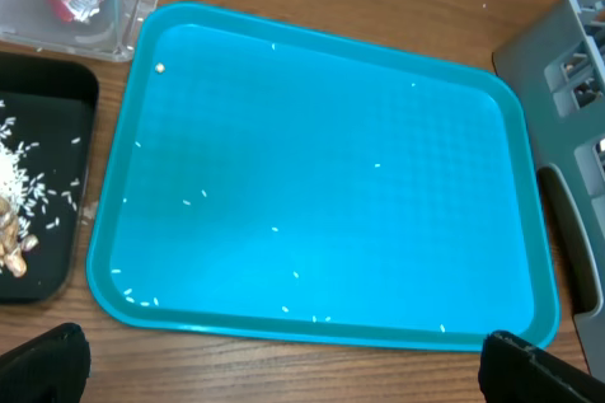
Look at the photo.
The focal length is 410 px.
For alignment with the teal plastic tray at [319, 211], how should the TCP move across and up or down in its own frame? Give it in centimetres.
Go 2.9 cm to the right and 9.7 cm down.
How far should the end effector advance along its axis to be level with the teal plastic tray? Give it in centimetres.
Still 25.4 cm.
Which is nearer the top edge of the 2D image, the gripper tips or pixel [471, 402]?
The gripper tips are nearer the top of the 2D image than pixel [471, 402].
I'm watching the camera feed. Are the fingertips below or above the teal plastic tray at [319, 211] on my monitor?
The fingertips appear below the teal plastic tray at [319, 211] in the photo.
